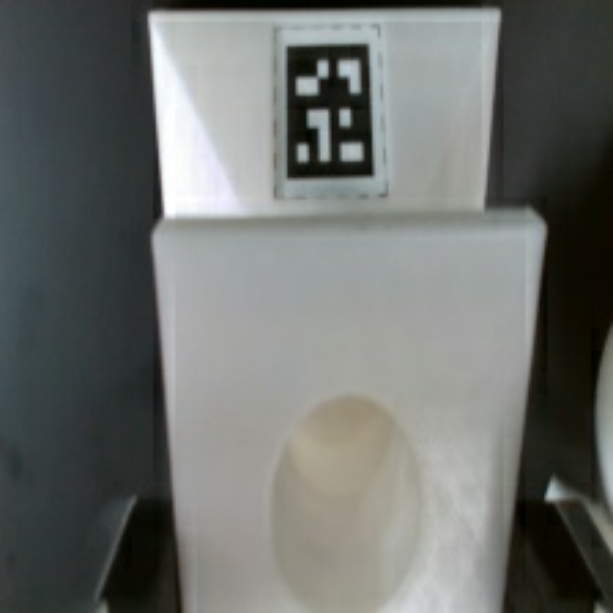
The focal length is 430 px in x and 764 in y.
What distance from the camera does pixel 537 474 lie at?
148 mm

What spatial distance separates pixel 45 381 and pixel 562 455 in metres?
0.169

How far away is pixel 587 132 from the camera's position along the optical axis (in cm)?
12.5

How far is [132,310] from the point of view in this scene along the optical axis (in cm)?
13.2

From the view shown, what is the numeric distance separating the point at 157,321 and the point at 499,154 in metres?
0.106

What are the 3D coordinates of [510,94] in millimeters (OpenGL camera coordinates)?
(56, 33, -122)

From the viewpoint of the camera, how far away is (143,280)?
0.426 feet

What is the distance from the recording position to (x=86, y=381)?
0.136m

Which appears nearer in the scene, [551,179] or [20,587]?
[551,179]

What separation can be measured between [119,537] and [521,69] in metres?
0.119

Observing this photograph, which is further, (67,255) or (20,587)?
(20,587)

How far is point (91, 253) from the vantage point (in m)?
0.127

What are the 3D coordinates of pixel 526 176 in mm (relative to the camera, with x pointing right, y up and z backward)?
(63, 21, -127)

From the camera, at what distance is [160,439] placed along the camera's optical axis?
141 mm

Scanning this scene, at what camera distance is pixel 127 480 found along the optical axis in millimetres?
143

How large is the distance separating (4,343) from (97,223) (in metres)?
0.038

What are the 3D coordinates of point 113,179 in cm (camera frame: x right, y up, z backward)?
(-5.6, 2.0, -12.3)

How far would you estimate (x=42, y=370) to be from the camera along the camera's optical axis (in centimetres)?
13.4

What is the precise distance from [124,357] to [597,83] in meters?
0.147

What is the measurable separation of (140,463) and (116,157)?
57 mm
